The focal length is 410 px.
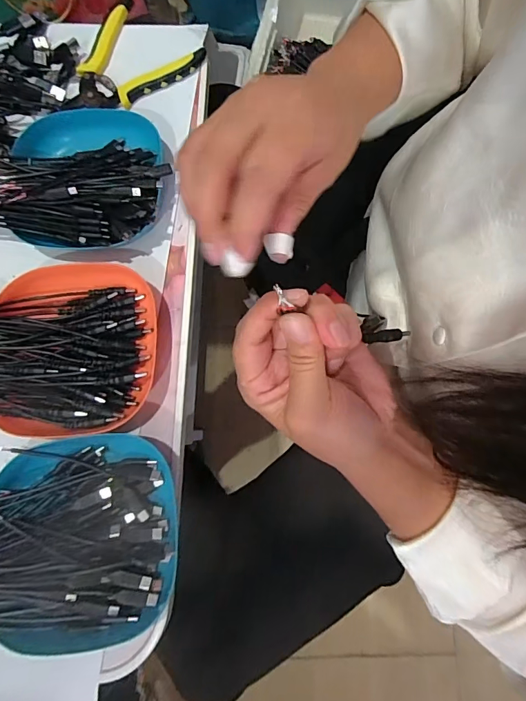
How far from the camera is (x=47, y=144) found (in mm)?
385

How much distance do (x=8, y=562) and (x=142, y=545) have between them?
0.293ft

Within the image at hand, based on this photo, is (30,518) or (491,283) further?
(30,518)

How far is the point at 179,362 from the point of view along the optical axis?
381 millimetres

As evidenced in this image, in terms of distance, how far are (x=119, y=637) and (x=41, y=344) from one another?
21.9 cm

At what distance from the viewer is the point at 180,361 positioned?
1.251 ft

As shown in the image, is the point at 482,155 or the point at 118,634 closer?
the point at 482,155

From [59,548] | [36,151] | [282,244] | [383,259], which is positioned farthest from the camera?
[36,151]

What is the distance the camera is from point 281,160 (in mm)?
174

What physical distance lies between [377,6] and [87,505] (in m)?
0.42

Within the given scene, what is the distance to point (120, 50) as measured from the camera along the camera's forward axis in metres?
0.41

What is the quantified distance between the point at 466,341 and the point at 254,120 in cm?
16.2

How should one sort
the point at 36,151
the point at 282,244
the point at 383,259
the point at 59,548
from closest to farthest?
1. the point at 282,244
2. the point at 383,259
3. the point at 59,548
4. the point at 36,151

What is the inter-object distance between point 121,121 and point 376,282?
0.29 meters

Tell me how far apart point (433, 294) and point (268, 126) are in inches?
5.58

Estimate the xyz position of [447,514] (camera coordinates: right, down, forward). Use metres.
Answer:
(0.113, 0.093, 0.261)

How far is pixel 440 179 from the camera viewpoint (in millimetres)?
228

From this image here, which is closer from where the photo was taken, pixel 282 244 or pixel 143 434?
pixel 282 244

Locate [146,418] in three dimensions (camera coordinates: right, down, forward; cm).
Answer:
(-9.5, 4.9, 37.7)

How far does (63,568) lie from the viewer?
13.63 inches

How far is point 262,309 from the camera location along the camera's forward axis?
0.699 ft

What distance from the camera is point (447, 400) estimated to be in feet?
0.80

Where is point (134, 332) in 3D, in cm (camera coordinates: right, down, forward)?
(-10.8, -2.3, 37.1)
